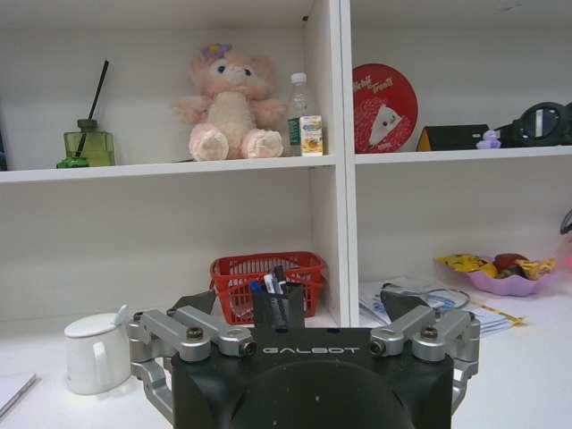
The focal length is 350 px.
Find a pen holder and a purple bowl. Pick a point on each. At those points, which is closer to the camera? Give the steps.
Pen holder: at (277, 310), depth ~ 60.9 cm
Purple bowl: at (515, 285), depth ~ 79.1 cm
Depths: 60.9 < 79.1
Answer: pen holder
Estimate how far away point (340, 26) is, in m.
0.629
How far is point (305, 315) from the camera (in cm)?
76.4
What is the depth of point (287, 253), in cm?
89.9
